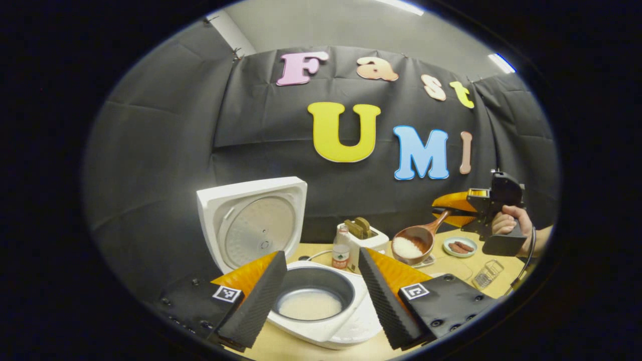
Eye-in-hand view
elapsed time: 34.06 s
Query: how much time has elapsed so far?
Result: 34.06 seconds have elapsed.
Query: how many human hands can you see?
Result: there's one hand in view.
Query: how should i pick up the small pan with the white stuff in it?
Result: by the handle, keeping it level
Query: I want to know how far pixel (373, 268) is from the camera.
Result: 0.101 m.
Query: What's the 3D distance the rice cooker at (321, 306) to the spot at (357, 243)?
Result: 0.278 m.
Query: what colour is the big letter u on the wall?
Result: yellow
